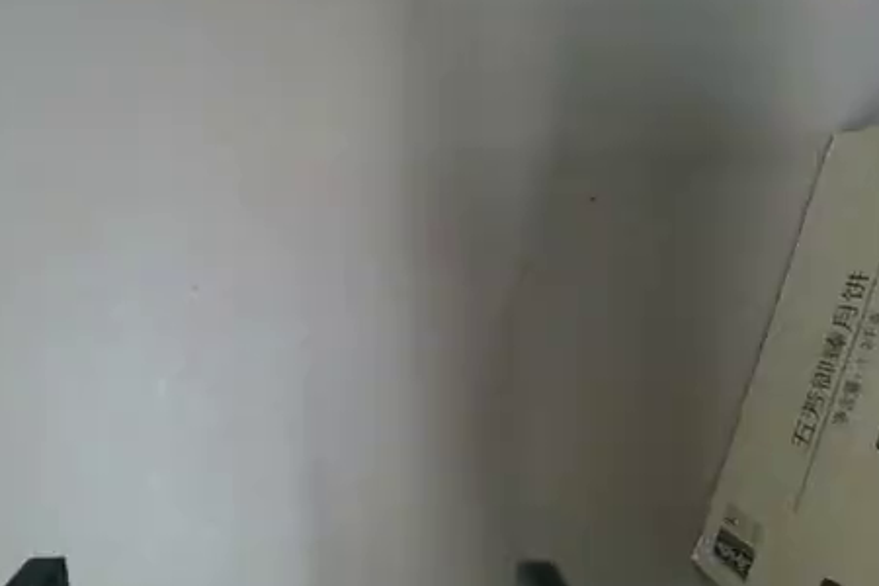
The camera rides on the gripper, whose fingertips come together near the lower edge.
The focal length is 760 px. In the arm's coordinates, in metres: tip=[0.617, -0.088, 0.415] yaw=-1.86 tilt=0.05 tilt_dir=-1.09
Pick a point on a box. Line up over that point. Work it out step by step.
Box: pixel (831, 536)
Where the gripper would land: (314, 345)
Offset right in the picture ≈ 0.315 m
Offset up in the picture ≈ -0.105 m
Picture right, in the arm's axes = (cos(yaw), sin(yaw)) = (cos(-1.86), sin(-1.86)) = (-0.285, -0.958)
Picture up, in the arm's axes = (-sin(yaw), cos(yaw)) = (0.958, -0.285)
Move = offset right * picture right + offset up * picture up = 0.315 * (-0.285, -0.958) + (-0.105) * (0.958, -0.285) = (-0.190, -0.272) m
Target = tip + move = (0.617, -0.088) + (-0.190, -0.272) = (0.427, -0.360) m
Distance to move = sqrt((-0.190)^2 + (-0.272)^2) = 0.332 m
Lined up before moving (within 0.02 m)? 0.332 >= 0.02, so no
